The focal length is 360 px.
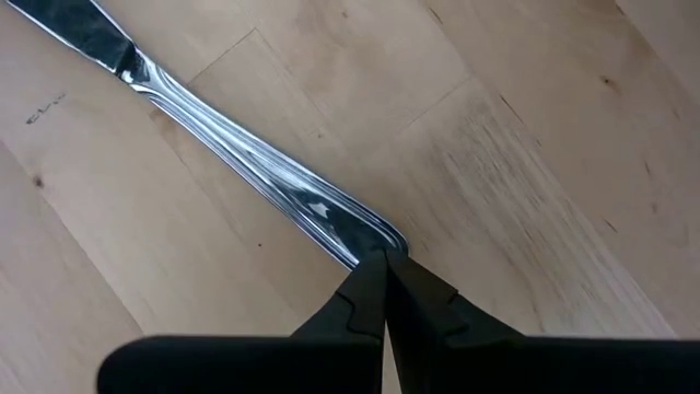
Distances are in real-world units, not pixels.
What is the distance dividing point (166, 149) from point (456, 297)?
98mm

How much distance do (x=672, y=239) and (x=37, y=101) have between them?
0.674ft

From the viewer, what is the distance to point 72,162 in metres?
0.115

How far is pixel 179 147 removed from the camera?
11.3 centimetres

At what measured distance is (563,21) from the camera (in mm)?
105

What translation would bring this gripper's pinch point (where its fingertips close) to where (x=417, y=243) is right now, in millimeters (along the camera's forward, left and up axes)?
(1, -10, 4)

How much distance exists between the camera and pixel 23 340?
118 mm

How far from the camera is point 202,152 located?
4.43 inches

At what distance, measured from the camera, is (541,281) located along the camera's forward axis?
109 millimetres

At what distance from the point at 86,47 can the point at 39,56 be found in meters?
0.016

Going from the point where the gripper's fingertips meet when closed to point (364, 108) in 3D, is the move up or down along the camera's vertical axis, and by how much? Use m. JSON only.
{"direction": "up", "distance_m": 0.046}

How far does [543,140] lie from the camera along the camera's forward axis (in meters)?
0.107

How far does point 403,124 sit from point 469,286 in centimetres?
5.5

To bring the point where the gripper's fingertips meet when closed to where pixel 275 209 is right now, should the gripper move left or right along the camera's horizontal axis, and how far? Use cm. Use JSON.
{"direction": "left", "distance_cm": 3.5}

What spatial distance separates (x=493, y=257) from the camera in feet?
0.360

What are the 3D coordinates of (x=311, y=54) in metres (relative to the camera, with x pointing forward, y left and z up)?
(0.110, 0.012, 0.045)

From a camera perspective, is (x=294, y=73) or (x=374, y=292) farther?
(x=294, y=73)

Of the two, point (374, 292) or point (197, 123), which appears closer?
point (374, 292)

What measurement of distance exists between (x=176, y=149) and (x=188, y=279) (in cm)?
4.2

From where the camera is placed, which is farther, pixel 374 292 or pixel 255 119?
pixel 255 119

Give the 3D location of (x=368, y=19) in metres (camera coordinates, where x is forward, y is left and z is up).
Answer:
(0.108, -0.005, 0.055)

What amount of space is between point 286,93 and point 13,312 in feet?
0.385

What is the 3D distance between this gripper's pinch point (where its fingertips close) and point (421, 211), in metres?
0.018

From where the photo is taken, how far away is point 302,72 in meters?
0.110

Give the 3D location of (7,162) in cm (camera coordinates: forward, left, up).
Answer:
(11.6, 11.4, 1.2)
